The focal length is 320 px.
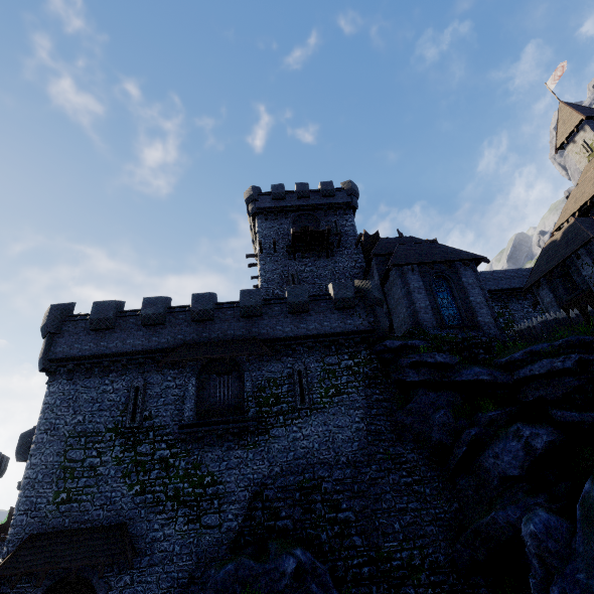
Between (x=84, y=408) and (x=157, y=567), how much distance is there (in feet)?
29.0

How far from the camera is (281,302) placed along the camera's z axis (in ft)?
68.5

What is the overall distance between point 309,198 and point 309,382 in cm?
2039

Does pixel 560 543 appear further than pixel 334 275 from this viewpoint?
No

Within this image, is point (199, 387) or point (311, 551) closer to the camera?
point (311, 551)

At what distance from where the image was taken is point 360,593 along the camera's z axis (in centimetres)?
1374

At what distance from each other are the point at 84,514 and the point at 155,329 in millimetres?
9600

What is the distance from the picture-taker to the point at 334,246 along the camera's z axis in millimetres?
30071

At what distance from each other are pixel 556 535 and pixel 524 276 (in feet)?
110

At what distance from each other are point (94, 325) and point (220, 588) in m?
15.1

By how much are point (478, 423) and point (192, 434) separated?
14.9 m

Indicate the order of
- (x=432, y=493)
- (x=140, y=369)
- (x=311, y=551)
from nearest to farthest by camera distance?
(x=311, y=551)
(x=432, y=493)
(x=140, y=369)

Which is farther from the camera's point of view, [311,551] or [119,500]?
[119,500]

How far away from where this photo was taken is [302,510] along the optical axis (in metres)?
15.6

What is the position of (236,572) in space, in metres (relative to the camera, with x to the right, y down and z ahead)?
(-2.42, 11.00, 13.04)

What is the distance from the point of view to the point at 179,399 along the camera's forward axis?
1848 cm

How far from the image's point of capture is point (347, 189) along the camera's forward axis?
109ft

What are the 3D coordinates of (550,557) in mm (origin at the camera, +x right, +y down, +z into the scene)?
(7835, 8046, 9863)

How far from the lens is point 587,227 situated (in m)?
21.4

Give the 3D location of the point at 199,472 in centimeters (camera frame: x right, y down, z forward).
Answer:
(-498, 904, 1678)

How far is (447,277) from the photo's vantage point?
2236 centimetres

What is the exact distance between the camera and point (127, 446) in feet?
56.9

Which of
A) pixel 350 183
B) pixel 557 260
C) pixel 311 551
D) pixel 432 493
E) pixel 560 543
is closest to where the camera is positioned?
pixel 560 543
